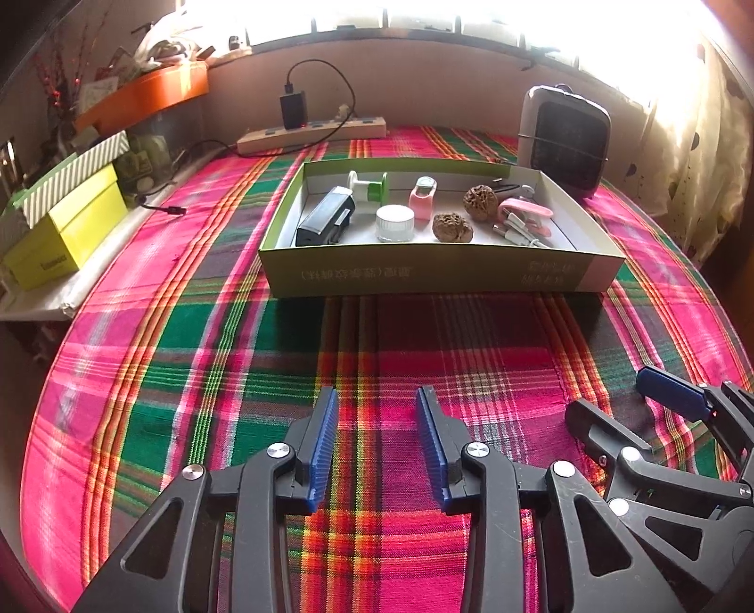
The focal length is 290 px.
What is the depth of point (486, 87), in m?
0.410
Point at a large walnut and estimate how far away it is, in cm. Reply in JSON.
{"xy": [448, 226], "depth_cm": 18.0}
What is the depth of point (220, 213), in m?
0.251
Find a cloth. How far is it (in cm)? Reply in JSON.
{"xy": [179, 365], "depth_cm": 14.0}
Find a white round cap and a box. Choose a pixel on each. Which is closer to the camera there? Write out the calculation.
White round cap: pixel (394, 218), depth ≈ 18.9 cm
Box: pixel (585, 260), depth ≈ 14.7 cm
Compare the depths: 14.7 < 18.9
Closer: box
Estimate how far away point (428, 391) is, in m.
0.111
